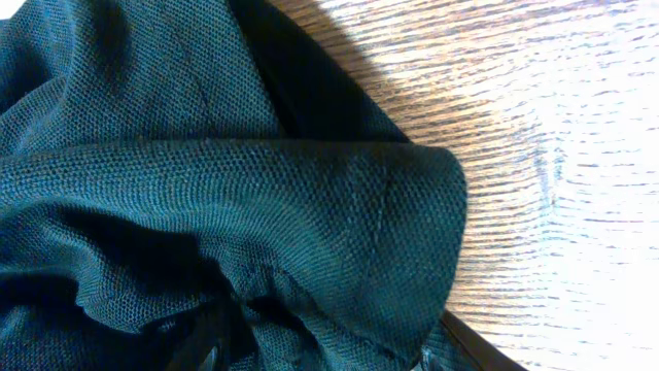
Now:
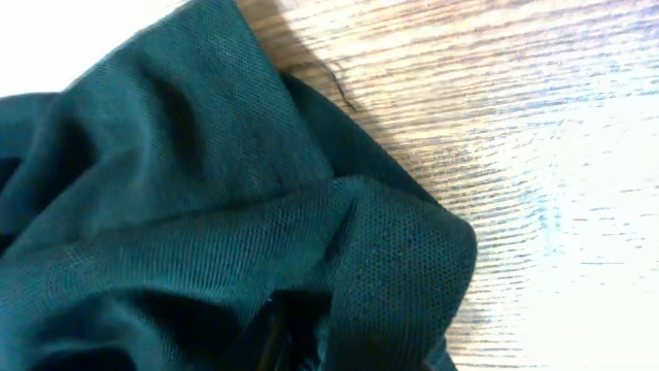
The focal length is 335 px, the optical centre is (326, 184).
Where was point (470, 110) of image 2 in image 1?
[454, 25]
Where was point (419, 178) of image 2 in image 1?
[392, 112]
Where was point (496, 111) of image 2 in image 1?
[488, 24]
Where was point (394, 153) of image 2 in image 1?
[364, 81]
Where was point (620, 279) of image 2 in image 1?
[634, 242]
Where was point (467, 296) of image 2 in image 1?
hidden
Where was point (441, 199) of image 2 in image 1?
[417, 137]
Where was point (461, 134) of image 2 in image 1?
[443, 56]
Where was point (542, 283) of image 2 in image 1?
[534, 243]
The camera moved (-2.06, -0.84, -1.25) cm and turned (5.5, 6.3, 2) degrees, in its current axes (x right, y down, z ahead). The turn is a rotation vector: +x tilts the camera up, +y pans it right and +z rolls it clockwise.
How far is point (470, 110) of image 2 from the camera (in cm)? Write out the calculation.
In image 1: (454, 25)
Lens distortion: small
Without the rotation = (454, 25) rotated by (-5.5, -6.3, -2) degrees = (405, 64)
Parallax in x = 405 - 470 = -65 px
Pixels from centre = 405 - 326 = 79 px
Depth = (focal length * move right - pixels from centre * move ahead) / parallax = (335 * (-2.06) - 79 * (-1.25)) / (-65) = (-690.1 - (-98.75)) / (-65) = -591.35 / (-65) = 9.1 cm
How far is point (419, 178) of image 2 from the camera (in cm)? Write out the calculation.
In image 1: (392, 112)
Lens distortion: small
Without the rotation = (392, 112) rotated by (-5.5, -6.3, -2) degrees = (352, 144)
Parallax in x = 352 - 419 = -67 px
Pixels from centre = 352 - 326 = 26 px
Depth = (focal length * move right - pixels from centre * move ahead) / parallax = (335 * (-2.06) - 26 * (-1.25)) / (-67) = (-690.1 - (-32.5)) / (-67) = -657.6 / (-67) = 9.8 cm
